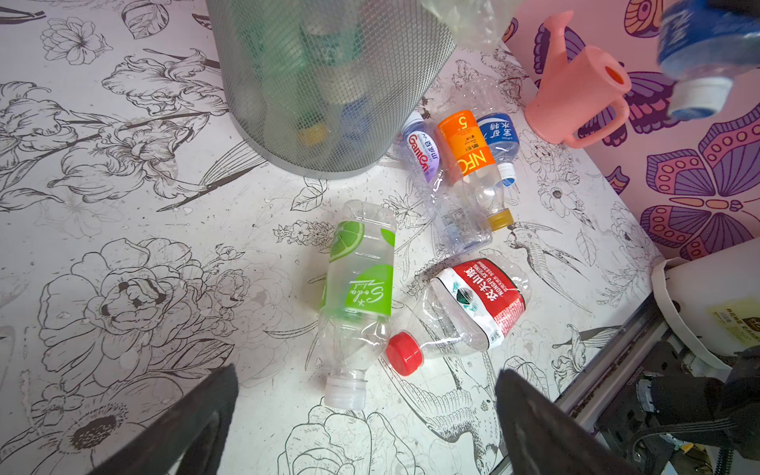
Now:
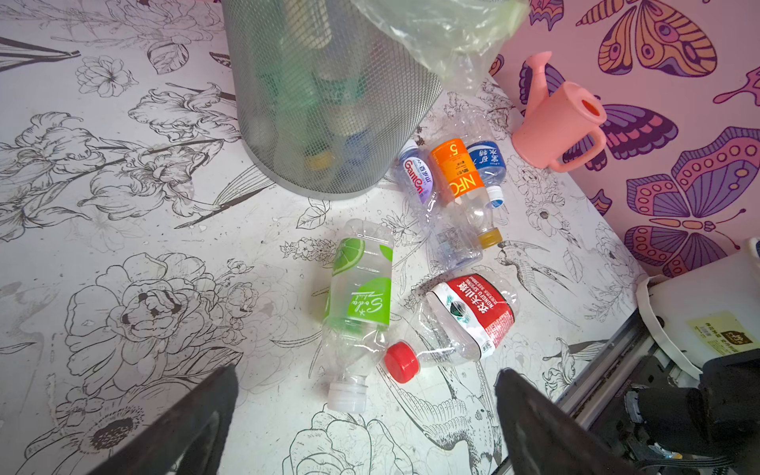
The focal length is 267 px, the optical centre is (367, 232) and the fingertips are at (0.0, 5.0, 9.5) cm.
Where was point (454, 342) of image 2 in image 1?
[460, 332]
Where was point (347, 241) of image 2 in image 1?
[345, 225]
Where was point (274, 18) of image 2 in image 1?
out of view
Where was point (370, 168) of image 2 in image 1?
[370, 143]
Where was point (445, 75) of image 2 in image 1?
[459, 26]
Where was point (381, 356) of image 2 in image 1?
[383, 348]
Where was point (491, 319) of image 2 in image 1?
[500, 307]
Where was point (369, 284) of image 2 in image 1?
[368, 272]
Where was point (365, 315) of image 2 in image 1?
[364, 305]
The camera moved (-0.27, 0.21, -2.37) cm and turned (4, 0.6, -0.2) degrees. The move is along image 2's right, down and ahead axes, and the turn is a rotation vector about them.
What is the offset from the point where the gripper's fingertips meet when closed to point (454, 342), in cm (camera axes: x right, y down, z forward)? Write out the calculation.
In image 1: (460, 332)
Lens distortion: small, but non-square pixels can throw off triangulation
Estimated depth ≈ 28.8 cm
Right of the camera ≈ 9.4 cm
Down from the camera ≈ 11.1 cm
From the fingertips = (right, down, depth) − fingertips = (9.4, 11.1, 28.8) − (0.0, 5.0, 9.5) = (9.4, 6.1, 19.3) cm
Would closing now pinch that exact spot? no
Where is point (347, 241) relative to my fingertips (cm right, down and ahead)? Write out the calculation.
In image 1: (345, 225)
Lens distortion: small
With the camera's turn undone = (345, 225) rotated by (-4, -0.6, 0.2) degrees = (342, 244)
Disparity in x = 342 − 347 = -5 px, too small to triangulate
Estimated depth ≈ 26.5 cm
Right of the camera = (x − centre x) × depth ÷ focal length = (347 − 367) × 26.5 ÷ 267 = -2.0 cm
Down from the camera = (y − centre y) × depth ÷ focal length = (241 − 232) × 26.5 ÷ 267 = 0.9 cm
From the fingertips = (right, down, depth) − fingertips = (-2.0, 0.9, 26.5) − (0.0, 5.0, 9.5) = (-2.0, -4.1, 17.0) cm
Would closing now pinch that exact spot? no
